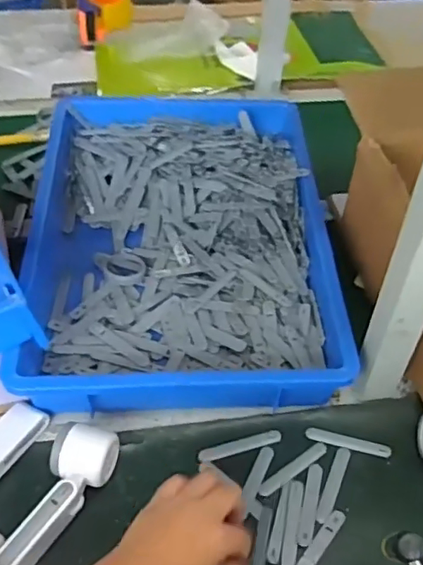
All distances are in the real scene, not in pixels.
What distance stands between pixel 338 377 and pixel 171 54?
3.085 ft

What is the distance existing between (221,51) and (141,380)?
35.09 inches

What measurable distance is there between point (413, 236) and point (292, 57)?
0.901 m

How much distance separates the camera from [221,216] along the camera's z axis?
83.9 centimetres

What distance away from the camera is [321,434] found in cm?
61.9

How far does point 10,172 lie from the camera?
3.234ft

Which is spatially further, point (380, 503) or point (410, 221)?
point (380, 503)

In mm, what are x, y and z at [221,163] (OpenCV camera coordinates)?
(16, -164, 887)

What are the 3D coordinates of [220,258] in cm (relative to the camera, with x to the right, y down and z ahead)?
(1.3, -2.6, 79.9)

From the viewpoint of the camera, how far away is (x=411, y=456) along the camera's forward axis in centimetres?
59.6

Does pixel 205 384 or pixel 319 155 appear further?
pixel 319 155

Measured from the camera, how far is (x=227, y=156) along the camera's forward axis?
89.7 cm

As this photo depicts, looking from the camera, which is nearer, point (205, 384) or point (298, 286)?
point (205, 384)

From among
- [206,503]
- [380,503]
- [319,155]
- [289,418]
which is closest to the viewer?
[206,503]

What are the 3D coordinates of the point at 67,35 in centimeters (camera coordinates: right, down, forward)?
(-30.1, -49.7, 134.6)

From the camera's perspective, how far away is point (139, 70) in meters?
1.270

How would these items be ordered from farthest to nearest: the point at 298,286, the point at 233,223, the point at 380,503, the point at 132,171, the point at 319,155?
the point at 319,155 → the point at 132,171 → the point at 233,223 → the point at 298,286 → the point at 380,503

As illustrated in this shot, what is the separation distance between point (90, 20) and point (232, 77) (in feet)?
1.108

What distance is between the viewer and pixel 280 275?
2.483 ft

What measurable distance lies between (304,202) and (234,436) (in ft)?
1.187

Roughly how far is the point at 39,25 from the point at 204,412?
1.065 m

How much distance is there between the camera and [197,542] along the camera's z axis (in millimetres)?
432

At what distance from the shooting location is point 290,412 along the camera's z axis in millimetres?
642
